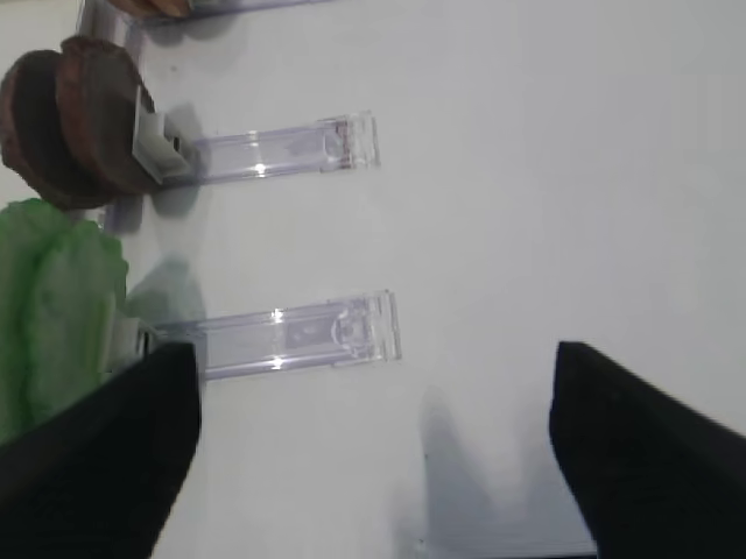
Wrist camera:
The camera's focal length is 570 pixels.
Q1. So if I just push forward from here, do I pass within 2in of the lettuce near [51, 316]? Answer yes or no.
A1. No.

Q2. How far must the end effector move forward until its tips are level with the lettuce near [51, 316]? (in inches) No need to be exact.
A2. About 4in.

